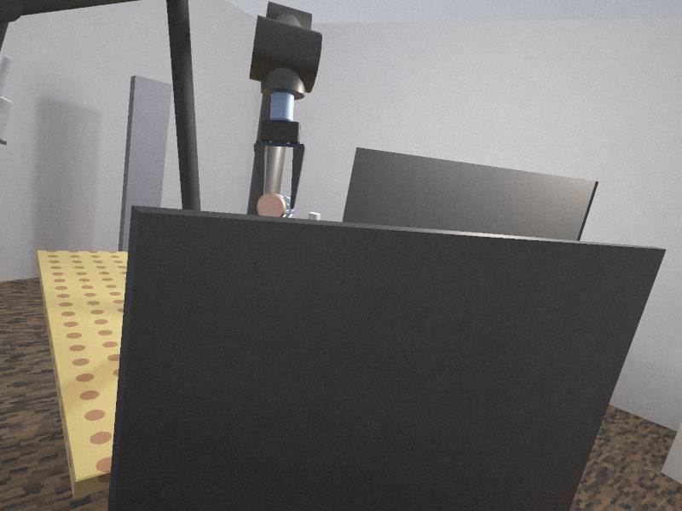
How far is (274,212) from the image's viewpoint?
746 millimetres

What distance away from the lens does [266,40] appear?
0.719 meters

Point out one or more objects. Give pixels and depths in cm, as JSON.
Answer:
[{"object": "can", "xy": [274, 205], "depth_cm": 74.4}]

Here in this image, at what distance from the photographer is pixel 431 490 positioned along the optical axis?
0.555 m

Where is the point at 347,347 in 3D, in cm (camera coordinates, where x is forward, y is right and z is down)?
(37.3, 0.6, 8.3)

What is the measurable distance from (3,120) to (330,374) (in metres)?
0.663

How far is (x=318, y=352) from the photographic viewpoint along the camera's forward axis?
0.353m

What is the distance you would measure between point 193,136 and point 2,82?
32.6 centimetres

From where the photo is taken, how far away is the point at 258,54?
724 mm

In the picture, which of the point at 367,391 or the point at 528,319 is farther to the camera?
the point at 528,319

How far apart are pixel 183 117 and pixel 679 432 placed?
2.733 meters

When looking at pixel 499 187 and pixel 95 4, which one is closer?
pixel 95 4

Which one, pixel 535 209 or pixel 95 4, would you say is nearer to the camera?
pixel 95 4

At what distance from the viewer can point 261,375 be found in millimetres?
323

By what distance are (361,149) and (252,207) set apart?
0.967m

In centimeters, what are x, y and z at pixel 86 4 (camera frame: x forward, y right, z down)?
(69.7, -43.0, -42.4)

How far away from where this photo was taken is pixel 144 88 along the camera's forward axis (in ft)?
6.695

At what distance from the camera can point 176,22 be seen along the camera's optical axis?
806 mm
